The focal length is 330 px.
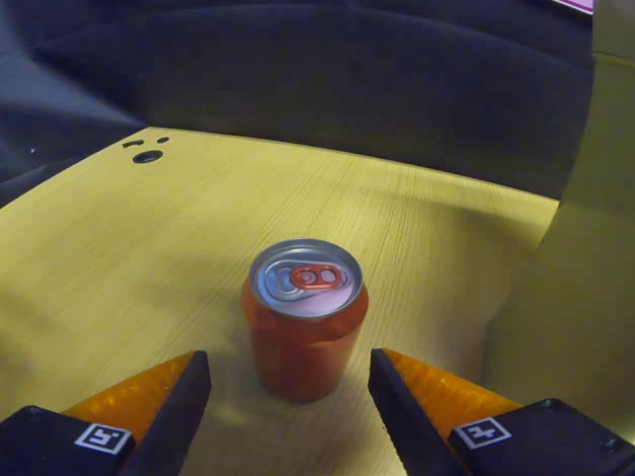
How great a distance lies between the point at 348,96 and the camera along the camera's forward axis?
40.9 centimetres

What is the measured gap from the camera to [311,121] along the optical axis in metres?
0.469

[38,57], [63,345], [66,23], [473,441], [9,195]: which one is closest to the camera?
[473,441]

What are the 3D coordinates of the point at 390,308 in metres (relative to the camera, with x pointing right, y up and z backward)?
(0.061, -0.065, -0.258)

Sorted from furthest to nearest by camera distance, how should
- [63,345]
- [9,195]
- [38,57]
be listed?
[9,195]
[38,57]
[63,345]

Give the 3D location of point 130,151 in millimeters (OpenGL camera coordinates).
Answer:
(-350, 183, -521)

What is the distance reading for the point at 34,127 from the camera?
0.478 metres

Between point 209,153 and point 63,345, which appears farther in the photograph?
point 209,153

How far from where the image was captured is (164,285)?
0.267 meters

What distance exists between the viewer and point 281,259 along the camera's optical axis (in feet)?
0.479

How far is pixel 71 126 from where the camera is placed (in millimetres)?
524

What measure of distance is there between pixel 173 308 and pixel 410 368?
199 mm

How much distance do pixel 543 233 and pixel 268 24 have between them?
477 millimetres

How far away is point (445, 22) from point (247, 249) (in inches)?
14.28

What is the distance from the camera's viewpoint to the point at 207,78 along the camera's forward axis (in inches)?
17.31

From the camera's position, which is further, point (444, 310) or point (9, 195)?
point (9, 195)

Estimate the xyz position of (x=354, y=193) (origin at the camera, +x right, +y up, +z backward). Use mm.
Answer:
(47, 62, -402)

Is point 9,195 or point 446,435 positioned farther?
point 9,195

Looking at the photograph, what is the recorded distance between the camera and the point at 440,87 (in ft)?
1.153

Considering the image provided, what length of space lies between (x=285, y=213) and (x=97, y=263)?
0.711 ft

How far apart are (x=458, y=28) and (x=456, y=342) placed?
1.195 feet

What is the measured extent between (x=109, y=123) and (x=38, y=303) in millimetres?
518

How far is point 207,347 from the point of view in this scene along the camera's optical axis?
0.718 feet
